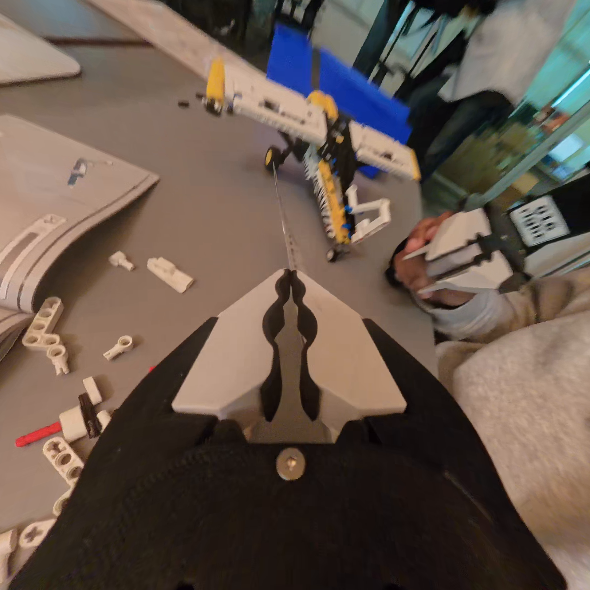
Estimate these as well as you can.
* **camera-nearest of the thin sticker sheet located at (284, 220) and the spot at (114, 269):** The spot at (114, 269).
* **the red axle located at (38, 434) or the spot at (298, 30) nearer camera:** The red axle located at (38, 434).
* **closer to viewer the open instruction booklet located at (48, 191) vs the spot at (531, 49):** The open instruction booklet located at (48, 191).
